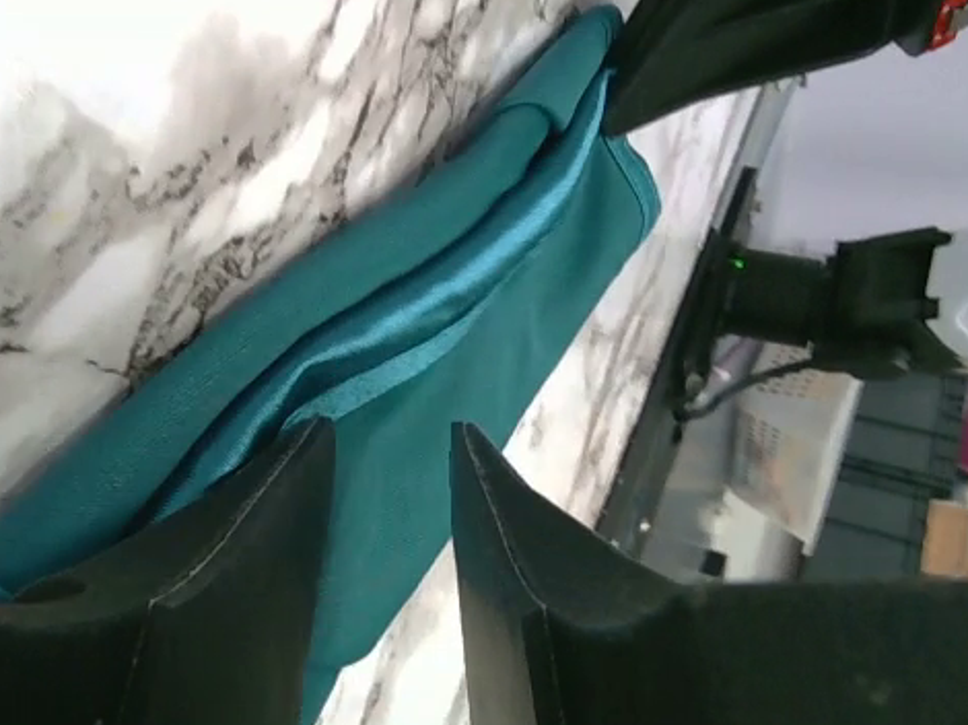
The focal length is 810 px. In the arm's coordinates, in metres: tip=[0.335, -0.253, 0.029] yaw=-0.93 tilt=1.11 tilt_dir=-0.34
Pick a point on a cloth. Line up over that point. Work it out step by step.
Cloth: pixel (431, 316)
Where the gripper would land: (337, 428)
Offset right in the picture ≈ 0.030 m
Offset up in the picture ≈ 0.015 m
Picture right, in the arm's axes = (cos(yaw), sin(yaw)) = (cos(-0.93), sin(-0.93)) = (0.598, -0.802)
Picture up, in the arm's axes = (-sin(yaw), cos(yaw)) = (0.802, 0.598)
Move = offset right × picture right + offset up × picture up = 0.030 × (0.598, -0.802) + 0.015 × (0.802, 0.598) = (0.030, -0.015) m
Target = tip + move = (0.335, -0.253) + (0.030, -0.015) = (0.365, -0.268) m
Distance to move = √(0.030² + (-0.015)²) = 0.034 m
Lined up before moving (within 0.02 m)? 0.034 ≥ 0.02, so no
